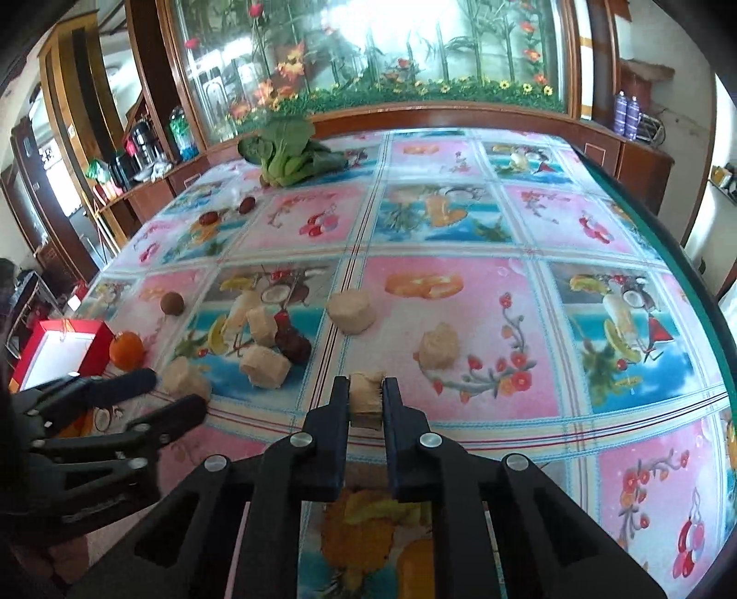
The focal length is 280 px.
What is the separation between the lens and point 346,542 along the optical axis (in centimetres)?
9.5

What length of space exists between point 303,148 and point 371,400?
0.340 m

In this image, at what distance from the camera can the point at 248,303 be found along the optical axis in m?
0.209

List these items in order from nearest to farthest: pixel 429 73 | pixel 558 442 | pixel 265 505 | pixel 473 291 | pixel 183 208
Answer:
pixel 265 505
pixel 558 442
pixel 473 291
pixel 183 208
pixel 429 73

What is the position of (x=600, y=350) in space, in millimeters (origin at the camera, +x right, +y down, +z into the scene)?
(147, 24, 132)

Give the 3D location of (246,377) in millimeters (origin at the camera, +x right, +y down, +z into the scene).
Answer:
(-75, 41, 164)

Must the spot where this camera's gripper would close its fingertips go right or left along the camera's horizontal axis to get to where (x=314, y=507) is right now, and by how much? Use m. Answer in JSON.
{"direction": "left", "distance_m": 0.025}

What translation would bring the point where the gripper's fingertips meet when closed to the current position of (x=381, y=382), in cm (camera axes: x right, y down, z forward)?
(0.6, -0.6, -0.9)

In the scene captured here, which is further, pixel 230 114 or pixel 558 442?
pixel 230 114

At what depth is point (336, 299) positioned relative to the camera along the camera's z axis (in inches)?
6.71

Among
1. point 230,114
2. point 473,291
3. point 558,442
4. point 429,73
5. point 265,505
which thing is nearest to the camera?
point 265,505

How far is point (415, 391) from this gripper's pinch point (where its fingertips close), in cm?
2.9

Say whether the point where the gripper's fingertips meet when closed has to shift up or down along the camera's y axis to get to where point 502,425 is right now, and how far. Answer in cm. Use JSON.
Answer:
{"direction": "down", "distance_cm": 1.9}

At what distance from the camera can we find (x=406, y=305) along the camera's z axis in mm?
182

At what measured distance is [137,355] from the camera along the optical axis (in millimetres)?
179

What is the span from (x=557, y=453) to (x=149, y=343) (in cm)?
30.6

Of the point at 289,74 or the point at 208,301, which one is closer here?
the point at 208,301

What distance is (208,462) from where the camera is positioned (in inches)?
2.49

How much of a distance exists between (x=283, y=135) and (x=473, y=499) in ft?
1.358

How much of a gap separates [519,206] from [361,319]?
0.215 metres

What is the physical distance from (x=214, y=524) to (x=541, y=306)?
20.0cm

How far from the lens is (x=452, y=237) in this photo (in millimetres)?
225

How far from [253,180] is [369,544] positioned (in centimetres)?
50.7

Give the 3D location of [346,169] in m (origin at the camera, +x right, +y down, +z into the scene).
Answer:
(-0.028, -0.206, 0.374)

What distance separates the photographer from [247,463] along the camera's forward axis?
70 mm

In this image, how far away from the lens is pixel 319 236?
25.5cm

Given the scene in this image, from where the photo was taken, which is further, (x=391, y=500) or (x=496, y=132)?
(x=496, y=132)
